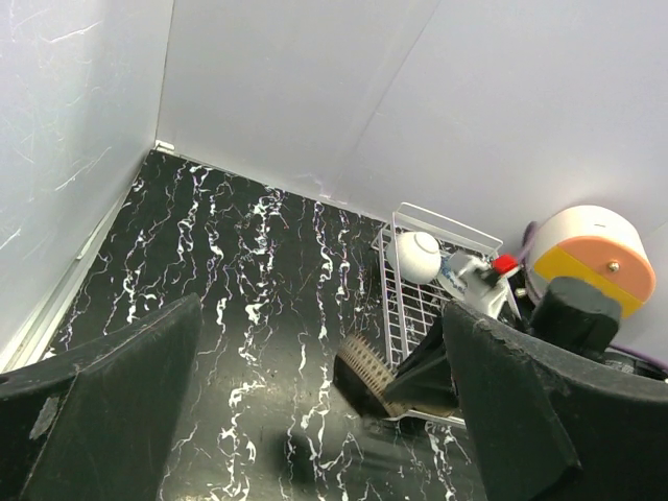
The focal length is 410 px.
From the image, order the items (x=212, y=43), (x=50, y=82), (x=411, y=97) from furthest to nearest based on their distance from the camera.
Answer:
(x=411, y=97)
(x=212, y=43)
(x=50, y=82)

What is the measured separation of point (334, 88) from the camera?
2.616ft

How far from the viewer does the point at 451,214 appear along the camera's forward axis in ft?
3.304

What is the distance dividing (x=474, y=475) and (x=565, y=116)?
0.710 metres

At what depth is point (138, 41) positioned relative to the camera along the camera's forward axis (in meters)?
0.606

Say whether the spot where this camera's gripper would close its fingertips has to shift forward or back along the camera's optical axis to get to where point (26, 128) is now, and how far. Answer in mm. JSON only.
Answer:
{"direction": "forward", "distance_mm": 260}

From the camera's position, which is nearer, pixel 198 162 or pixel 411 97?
pixel 411 97

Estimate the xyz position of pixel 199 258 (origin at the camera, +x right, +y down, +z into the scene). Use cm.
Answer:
(-22.0, 0.8, 71.0)

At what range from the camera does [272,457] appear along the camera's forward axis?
1.770 ft

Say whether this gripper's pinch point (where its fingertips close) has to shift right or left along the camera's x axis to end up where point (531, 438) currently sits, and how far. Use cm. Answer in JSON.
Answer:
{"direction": "right", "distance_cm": 4.5}

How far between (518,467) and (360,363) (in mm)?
393

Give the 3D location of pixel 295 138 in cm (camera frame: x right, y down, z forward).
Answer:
(-6.5, -24.5, 86.8)

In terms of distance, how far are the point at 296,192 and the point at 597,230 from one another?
66.0 centimetres

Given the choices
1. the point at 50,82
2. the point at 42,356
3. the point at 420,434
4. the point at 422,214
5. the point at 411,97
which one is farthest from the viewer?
the point at 422,214

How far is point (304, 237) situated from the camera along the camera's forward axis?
85.2 centimetres

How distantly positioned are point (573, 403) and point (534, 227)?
1082 millimetres

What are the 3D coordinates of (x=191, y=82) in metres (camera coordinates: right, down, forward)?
(-0.262, -0.332, 0.789)

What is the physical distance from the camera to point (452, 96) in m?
0.808

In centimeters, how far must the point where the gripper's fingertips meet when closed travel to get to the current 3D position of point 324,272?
65.7

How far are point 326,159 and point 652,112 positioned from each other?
0.674m

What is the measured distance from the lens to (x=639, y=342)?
954 millimetres

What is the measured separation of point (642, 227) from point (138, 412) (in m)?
1.242

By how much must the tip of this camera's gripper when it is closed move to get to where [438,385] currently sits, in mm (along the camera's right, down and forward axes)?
(119, 119, 276)

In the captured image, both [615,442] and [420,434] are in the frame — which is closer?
[615,442]

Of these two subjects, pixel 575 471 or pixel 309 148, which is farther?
pixel 309 148

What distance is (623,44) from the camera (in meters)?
0.740

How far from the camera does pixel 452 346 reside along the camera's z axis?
0.138 meters
